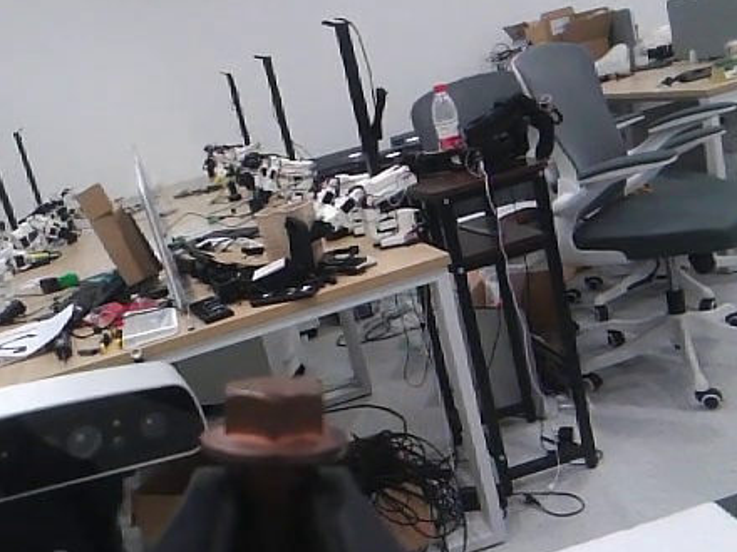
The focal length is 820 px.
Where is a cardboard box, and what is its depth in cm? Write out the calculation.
Location: (587, 29)
Edge pixels: (521, 22), (609, 34)
Size in the image = sqrt((609 - 521)^2 + (34 - 22)^2) = 89 px
True size: about 43.7 cm
Depth = focal length * true size / size in the image = 820 * 43.7 / 89 = 402.6 cm
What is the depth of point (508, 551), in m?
1.96
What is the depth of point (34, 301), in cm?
242.7
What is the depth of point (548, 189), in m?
2.09
